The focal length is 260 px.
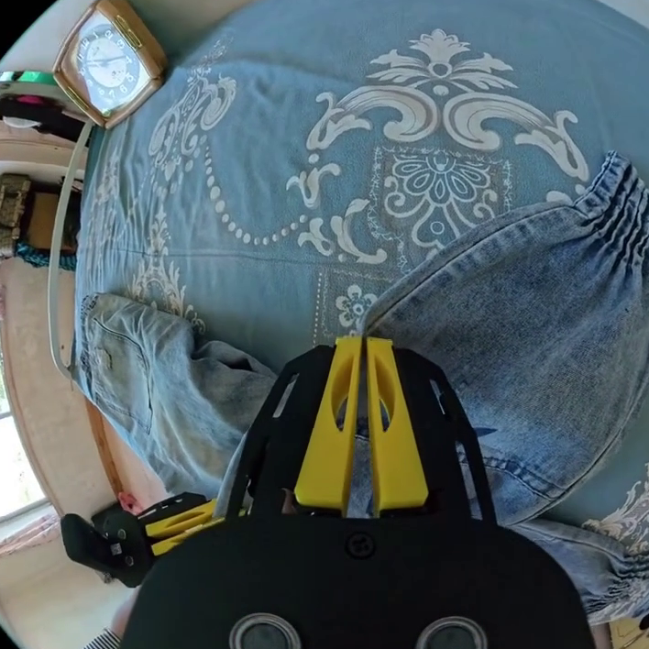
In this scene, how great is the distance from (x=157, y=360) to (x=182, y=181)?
0.266 metres

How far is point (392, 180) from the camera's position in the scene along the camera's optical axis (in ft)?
0.656

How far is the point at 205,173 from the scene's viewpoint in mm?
310

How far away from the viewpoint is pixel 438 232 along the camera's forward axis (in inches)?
7.33

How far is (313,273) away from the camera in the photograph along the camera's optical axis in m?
0.241

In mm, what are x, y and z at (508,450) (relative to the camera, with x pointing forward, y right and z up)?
(135, 127, -87)

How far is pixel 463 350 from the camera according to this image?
0.174m

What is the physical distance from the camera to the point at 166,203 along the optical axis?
0.359 m

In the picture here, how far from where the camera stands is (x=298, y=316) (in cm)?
25.1

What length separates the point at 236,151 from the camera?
0.281 meters

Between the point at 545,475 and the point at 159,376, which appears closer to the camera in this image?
the point at 545,475

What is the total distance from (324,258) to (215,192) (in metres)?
0.191

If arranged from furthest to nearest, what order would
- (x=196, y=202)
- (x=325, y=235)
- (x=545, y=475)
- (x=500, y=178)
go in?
(x=196, y=202), (x=325, y=235), (x=500, y=178), (x=545, y=475)

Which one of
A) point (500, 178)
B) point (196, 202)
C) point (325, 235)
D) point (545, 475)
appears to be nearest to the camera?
point (545, 475)

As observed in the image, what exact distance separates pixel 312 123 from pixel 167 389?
330mm

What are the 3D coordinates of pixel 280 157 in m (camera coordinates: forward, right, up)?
(0.251, -0.053, 0.183)

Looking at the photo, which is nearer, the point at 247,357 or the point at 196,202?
the point at 247,357

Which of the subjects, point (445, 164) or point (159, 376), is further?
point (159, 376)

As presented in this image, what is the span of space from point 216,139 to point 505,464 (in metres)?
0.489

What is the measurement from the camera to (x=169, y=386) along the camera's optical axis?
0.855 ft

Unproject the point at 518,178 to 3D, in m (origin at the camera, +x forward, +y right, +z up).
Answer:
(0.150, 0.150, 0.124)

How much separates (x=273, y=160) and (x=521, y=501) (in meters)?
0.392

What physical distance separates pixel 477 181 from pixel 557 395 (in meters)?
0.173
